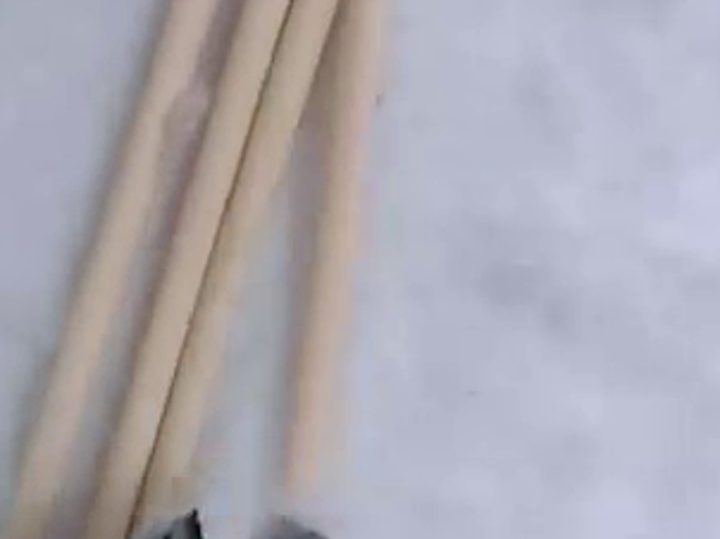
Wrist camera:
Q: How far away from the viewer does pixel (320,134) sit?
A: 14.5 centimetres.
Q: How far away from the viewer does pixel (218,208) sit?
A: 14.6 centimetres.
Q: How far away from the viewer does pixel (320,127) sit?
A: 14.5 centimetres.
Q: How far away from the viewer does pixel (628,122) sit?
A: 14.3 centimetres.
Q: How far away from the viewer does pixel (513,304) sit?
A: 14.5 centimetres.
